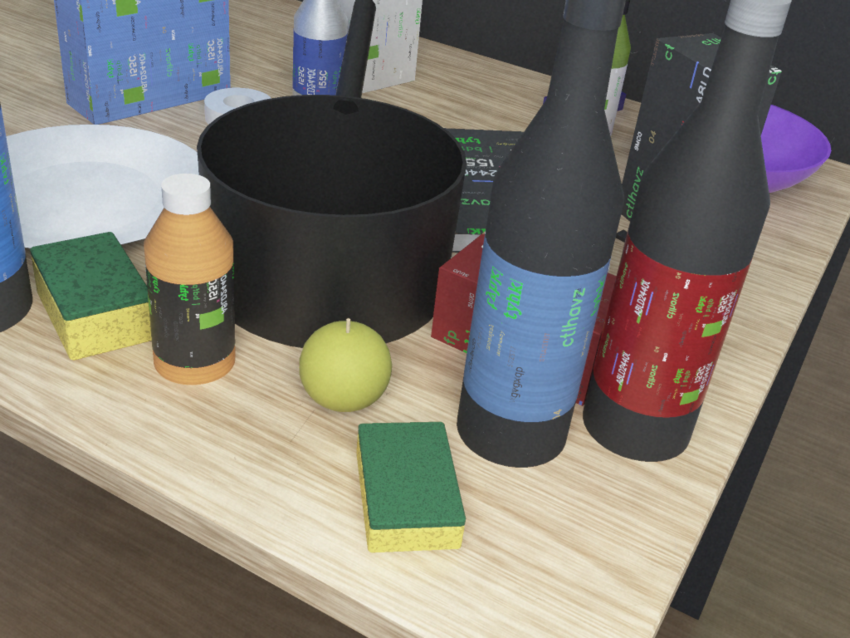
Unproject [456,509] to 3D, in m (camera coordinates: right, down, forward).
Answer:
(0.019, 0.111, 0.574)

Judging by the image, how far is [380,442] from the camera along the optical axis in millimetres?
614

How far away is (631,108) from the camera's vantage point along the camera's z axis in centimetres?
115.1

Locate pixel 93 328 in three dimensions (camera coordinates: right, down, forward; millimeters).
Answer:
(-229, 7, 682)

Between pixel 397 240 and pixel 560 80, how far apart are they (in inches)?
7.92

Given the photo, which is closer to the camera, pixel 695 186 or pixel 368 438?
pixel 695 186

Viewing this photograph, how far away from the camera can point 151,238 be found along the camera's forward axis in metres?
0.632

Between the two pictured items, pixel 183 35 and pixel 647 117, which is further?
pixel 183 35

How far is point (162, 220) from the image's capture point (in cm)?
62.6

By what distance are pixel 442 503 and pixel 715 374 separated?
10.99 inches

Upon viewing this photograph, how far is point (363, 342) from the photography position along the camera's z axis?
0.646m

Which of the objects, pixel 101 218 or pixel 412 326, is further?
pixel 101 218

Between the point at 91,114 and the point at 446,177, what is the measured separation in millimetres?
407

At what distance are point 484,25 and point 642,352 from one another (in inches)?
30.74

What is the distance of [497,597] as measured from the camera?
55.8 centimetres

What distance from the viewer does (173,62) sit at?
3.311 ft

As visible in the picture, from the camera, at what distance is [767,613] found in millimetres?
1615
